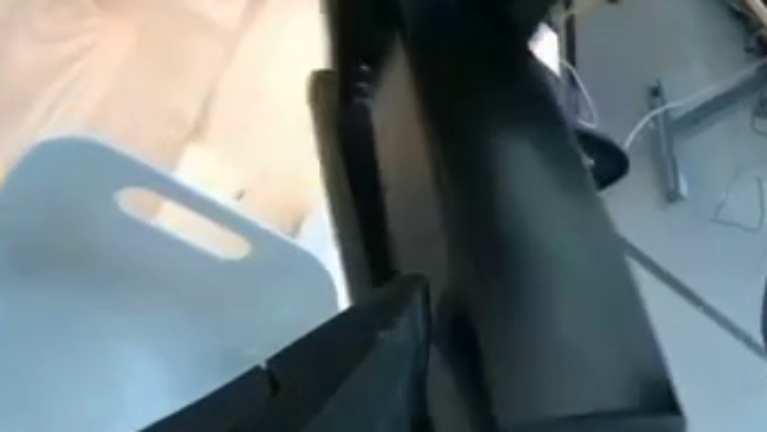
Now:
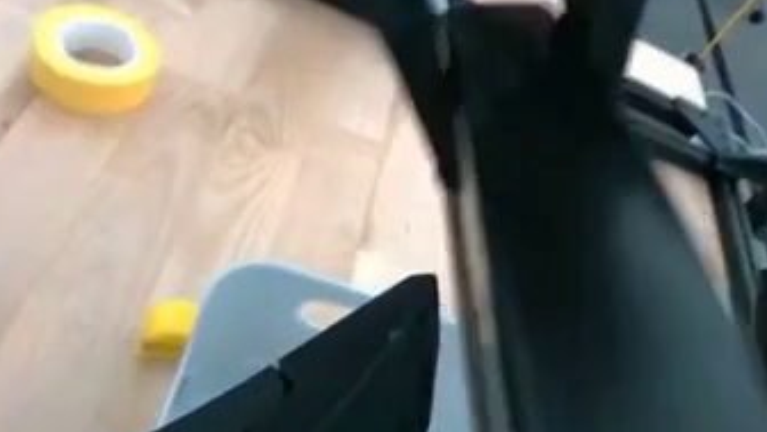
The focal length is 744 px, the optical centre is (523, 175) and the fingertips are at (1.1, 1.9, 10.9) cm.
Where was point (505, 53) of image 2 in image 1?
out of view
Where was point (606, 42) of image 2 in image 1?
[529, 2]
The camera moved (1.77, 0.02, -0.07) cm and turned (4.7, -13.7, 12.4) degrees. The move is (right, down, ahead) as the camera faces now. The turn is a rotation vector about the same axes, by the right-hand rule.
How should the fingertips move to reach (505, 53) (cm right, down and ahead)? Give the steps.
Match in image 1: out of view, so can't triangulate
Estimated depth ≈ 16.2 cm
Right of the camera = (x − centre x) × depth / focal length = (505 − 523) × 16.2 / 744 = -0.4 cm
Down from the camera = (y − centre y) × depth / focal length = (53 − 175) × 16.2 / 744 = -2.7 cm
From the fingertips = (right, down, depth) − fingertips = (-0.4, -2.7, 16.2) − (1.1, 1.9, 10.9) = (-1.5, -4.6, 5.3) cm
Between the fingers? no
